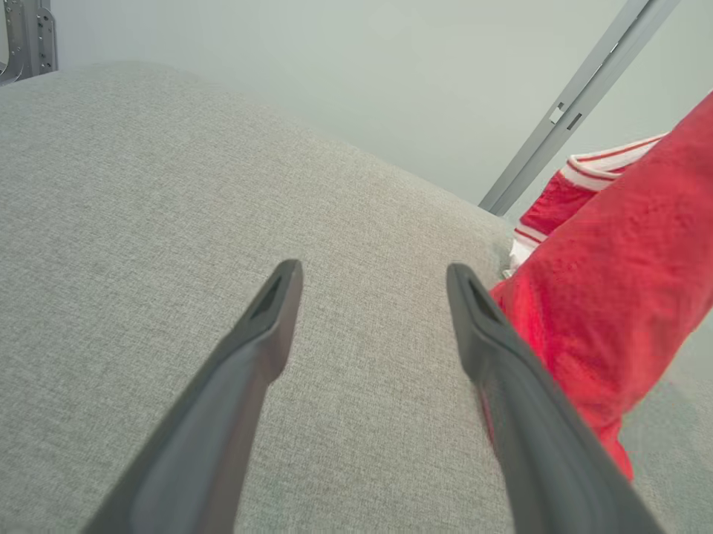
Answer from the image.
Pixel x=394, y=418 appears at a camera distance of 211 mm.
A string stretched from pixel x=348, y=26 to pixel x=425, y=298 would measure 553 mm.
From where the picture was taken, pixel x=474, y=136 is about 695 mm away.
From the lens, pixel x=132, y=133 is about 294 mm away.
